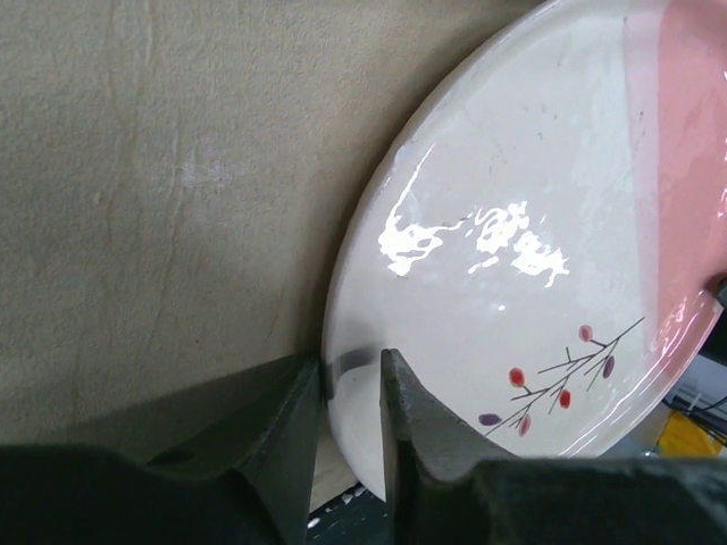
**am i right that the spot at pixel (195, 87) is further from camera than the spot at pixel (433, 378)**
nope

**am i right that the spot at pixel (425, 345) is further from camera than the spot at pixel (331, 503)**
nope

**am i right that the spot at pixel (594, 147) is further from camera than the spot at pixel (414, 252)**
yep

**Depth estimate for the spot at pixel (541, 204), please. In centimeters, please. Leave out the unit.**
16.5

**Based on this photo, what's the distance between the spot at pixel (425, 345) and the spot at pixel (433, 378), in centimeters? Leave out the unit.**
1.6

**how far the spot at pixel (331, 503) from the spot at pixel (541, 204)
In centimeters, please. Leave out the unit.**
13.9

